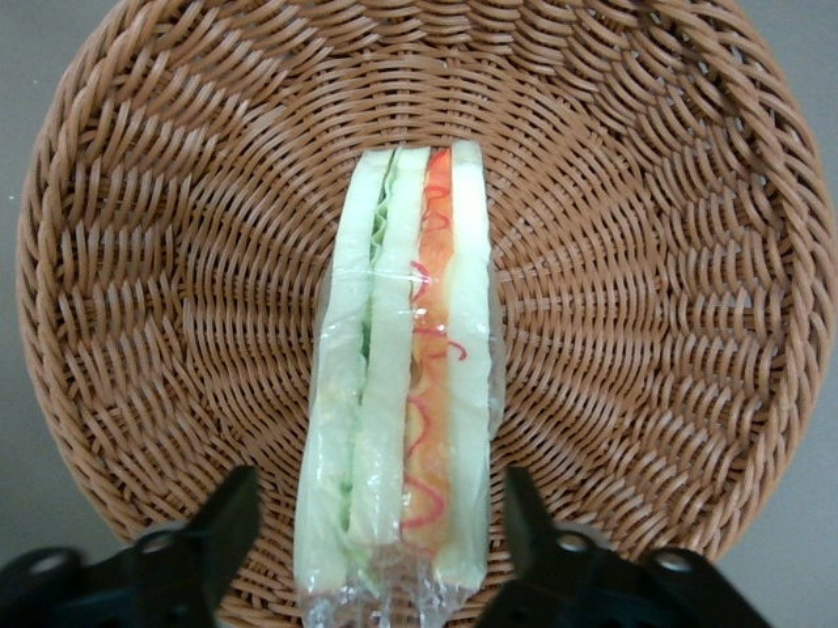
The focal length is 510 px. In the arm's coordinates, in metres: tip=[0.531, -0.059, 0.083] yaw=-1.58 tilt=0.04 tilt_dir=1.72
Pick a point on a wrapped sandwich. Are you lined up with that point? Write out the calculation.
Wrapped sandwich: pixel (400, 393)
Going straight down, the gripper lands at: (384, 483)
Offset right in the picture ≈ 0.008 m
Offset up in the picture ≈ 0.037 m
Picture right, in the arm's axes = (cos(yaw), sin(yaw)) = (cos(-1.58), sin(-1.58)) = (-0.009, -1.000)
Picture up, in the arm's axes = (-sin(yaw), cos(yaw)) = (1.000, -0.009)
Move = offset right · picture right + offset up · picture up = 0.008 · (-0.009, -1.000) + 0.037 · (1.000, -0.009) = (0.037, -0.008) m
Goal = tip + move = (0.531, -0.059) + (0.037, -0.008) = (0.568, -0.067) m
Length of the move = √(0.037² + (-0.008)²) = 0.038 m
Lined up (within 0.02 m)? 0.038 ≥ 0.02, so no
